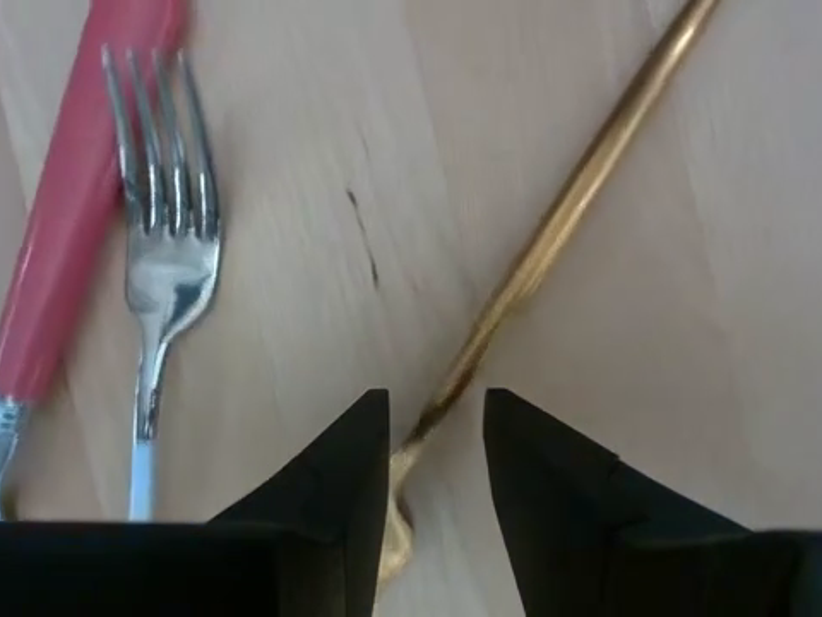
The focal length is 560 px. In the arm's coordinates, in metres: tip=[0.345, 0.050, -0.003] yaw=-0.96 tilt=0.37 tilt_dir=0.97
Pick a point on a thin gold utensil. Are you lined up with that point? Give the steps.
Thin gold utensil: at (550, 240)
Where the gripper would land: (436, 404)
Gap right in the image ≈ 0.023 m
Gap up in the image ≈ 0.034 m
Image right, in the arm's axes = (cos(yaw), sin(yaw)) = (cos(-0.96), sin(-0.96)) = (0.574, -0.819)
Image up, in the arm's axes = (-sin(yaw), cos(yaw)) = (0.819, 0.574)
Move = gap right × image right + gap up × image up = 0.023 × (0.574, -0.819) + 0.034 × (0.819, 0.574) = (0.041, 0.001) m
Target = tip + move = (0.345, 0.050) + (0.041, 0.001) = (0.386, 0.051) m
Distance to move = √(0.041² + 0.001²) = 0.041 m
Lined up (within 0.02 m)? 0.041 ≥ 0.02, so no
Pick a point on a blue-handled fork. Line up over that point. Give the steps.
Blue-handled fork: at (165, 257)
Where the gripper would land: (436, 404)
Gap right in the image ≈ -0.059 m
Gap up in the image ≈ 0.032 m
Image right, in the arm's axes = (cos(yaw), sin(yaw)) = (cos(-0.96), sin(-0.96)) = (0.574, -0.819)
Image up, in the arm's axes = (-sin(yaw), cos(yaw)) = (0.819, 0.574)
Move = gap right × image right + gap up × image up = -0.059 × (0.574, -0.819) + 0.032 × (0.819, 0.574) = (-0.008, 0.067) m
Target = tip + move = (0.345, 0.050) + (-0.008, 0.067) = (0.337, 0.117) m
Distance to move = √((-0.008)² + 0.067²) = 0.067 m
Lined up to begin with (within 0.02 m)? 0.067 ≥ 0.02, so no
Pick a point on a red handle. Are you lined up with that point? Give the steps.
Red handle: at (62, 257)
Where the gripper would land: (436, 404)
Gap right in the image ≈ -0.079 m
Gap up in the image ≈ 0.032 m
Image right, in the arm's axes = (cos(yaw), sin(yaw)) = (cos(-0.96), sin(-0.96)) = (0.574, -0.819)
Image up, in the arm's axes = (-sin(yaw), cos(yaw)) = (0.819, 0.574)
Move = gap right × image right + gap up × image up = -0.079 × (0.574, -0.819) + 0.032 × (0.819, 0.574) = (-0.019, 0.083) m
Target = tip + move = (0.345, 0.050) + (-0.019, 0.083) = (0.326, 0.133) m
Distance to move = √((-0.019)² + 0.083²) = 0.085 m
Lined up (within 0.02 m)? 0.085 ≥ 0.02, so no
